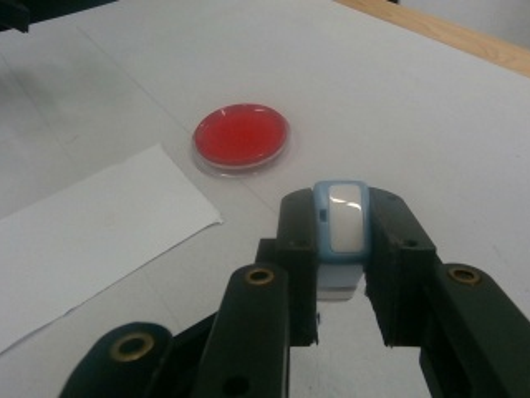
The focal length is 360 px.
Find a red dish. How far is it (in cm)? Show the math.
Pixel: (240, 135)
Edges: (194, 143), (288, 130)
Span in the image = √((288 − 194)² + (143 − 130)²) = 95 px
Actual span ≈ 7.6 cm
Depth = focal length × actual span ÷ span in the image = 360 × 7.6 ÷ 95 = 28.8 cm
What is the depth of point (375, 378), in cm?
18.5
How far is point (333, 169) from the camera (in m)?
0.285
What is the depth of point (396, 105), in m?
0.339
